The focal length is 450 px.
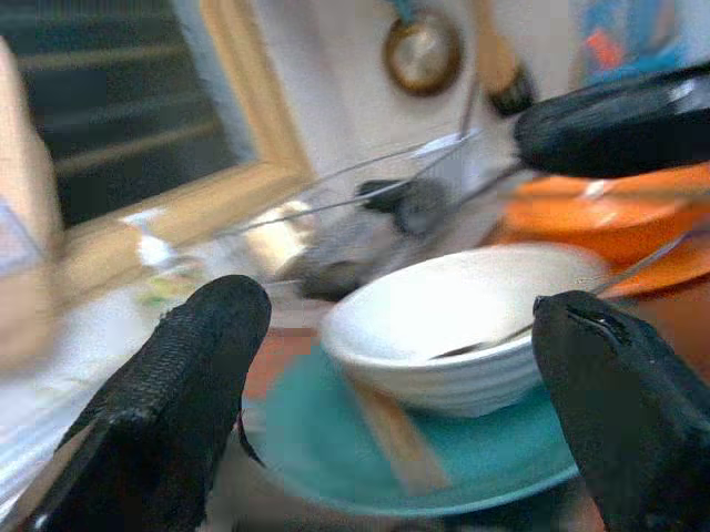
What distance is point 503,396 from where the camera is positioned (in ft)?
0.772

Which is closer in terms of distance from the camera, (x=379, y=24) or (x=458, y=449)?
(x=458, y=449)

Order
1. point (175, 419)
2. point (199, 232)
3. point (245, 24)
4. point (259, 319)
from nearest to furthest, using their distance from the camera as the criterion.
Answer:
point (175, 419) → point (259, 319) → point (199, 232) → point (245, 24)

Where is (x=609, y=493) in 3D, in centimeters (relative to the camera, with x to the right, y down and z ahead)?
(4.0, 3.6, 7.1)

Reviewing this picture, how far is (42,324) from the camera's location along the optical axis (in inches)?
18.21

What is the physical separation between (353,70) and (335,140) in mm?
137

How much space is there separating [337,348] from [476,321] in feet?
0.413

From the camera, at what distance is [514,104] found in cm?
74.1

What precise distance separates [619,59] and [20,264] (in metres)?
0.734

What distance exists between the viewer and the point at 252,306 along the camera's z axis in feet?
0.305

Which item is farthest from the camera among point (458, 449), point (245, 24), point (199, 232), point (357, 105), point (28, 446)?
point (357, 105)

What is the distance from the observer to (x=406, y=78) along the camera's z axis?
790mm

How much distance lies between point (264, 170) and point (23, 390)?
486mm

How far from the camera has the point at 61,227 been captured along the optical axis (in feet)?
1.845

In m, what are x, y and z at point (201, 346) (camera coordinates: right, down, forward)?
(-0.024, 0.012, 0.069)

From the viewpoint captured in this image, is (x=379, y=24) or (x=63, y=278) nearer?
(x=63, y=278)

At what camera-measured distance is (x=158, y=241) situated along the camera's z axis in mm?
466

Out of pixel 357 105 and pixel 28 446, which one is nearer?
pixel 28 446

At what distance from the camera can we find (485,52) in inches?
27.22

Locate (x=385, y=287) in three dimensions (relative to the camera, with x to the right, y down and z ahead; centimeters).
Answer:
(2.1, 1.5, 34.4)

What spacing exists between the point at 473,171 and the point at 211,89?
1.532 ft

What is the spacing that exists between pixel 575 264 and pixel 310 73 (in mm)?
720

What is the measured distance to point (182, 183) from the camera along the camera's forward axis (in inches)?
28.19
